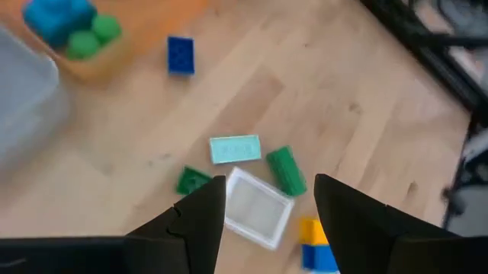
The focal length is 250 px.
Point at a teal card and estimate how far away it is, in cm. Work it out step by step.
Pixel: (234, 149)
Edge pixels: (209, 151), (260, 147)
Span in pixels = √((260 - 209)² + (151 - 147)²) = 51 px
Real span ≈ 6.6 cm
Depth = focal length × real span / span in pixels = 250 × 6.6 / 51 = 32.4 cm
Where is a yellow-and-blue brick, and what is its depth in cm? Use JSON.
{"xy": [316, 245], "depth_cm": 30.0}
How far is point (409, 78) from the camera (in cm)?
48.9
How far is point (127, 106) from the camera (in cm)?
28.8
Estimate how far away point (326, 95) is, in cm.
40.1
